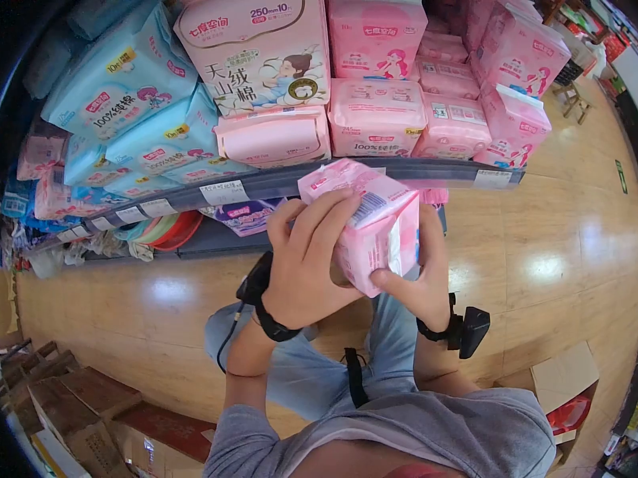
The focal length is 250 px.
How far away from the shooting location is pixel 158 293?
91.6 cm

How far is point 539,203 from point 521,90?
39.13 inches

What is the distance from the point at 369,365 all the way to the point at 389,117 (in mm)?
531

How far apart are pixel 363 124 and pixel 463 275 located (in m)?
0.771

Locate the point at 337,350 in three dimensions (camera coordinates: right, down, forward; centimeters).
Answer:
(6.3, 42.3, 85.6)

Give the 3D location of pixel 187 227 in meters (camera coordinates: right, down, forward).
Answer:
(-0.413, -0.041, 0.685)

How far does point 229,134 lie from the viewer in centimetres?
19.4

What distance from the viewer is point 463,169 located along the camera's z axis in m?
0.288

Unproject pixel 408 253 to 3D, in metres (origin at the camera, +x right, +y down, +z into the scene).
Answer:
(0.078, 0.012, 0.206)

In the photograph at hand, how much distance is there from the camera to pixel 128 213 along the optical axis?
1.155 feet

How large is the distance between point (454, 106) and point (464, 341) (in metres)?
0.267

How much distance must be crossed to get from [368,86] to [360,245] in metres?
0.176

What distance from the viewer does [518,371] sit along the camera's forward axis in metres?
0.669

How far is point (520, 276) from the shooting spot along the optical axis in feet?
2.393

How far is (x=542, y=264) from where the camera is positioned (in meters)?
0.722

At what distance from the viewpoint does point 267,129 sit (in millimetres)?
192

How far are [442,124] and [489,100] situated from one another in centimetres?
7.9

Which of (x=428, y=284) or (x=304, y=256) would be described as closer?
(x=304, y=256)

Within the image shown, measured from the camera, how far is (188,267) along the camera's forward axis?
0.900 meters
